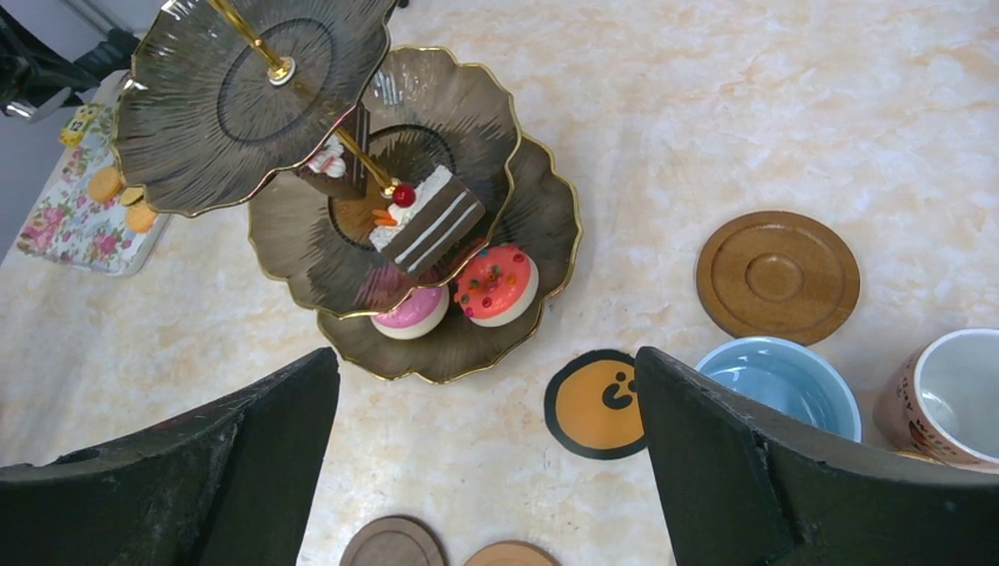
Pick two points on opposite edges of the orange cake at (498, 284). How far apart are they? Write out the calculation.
Real size: about 6.6 cm
Edges: (467, 316), (527, 256)
Apparent size = sqrt((527 - 467)^2 + (316 - 256)^2) = 85 px
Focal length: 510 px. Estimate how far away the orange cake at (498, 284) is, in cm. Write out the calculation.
Depth = focal length * real size / apparent size = 510 * 6.6 / 85 = 39.6 cm
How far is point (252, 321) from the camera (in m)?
0.506
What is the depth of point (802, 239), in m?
0.384
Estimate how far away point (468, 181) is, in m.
0.327
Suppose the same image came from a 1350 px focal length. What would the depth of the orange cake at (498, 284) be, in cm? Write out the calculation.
Depth = focal length * real size / apparent size = 1350 * 6.6 / 85 = 104.8 cm
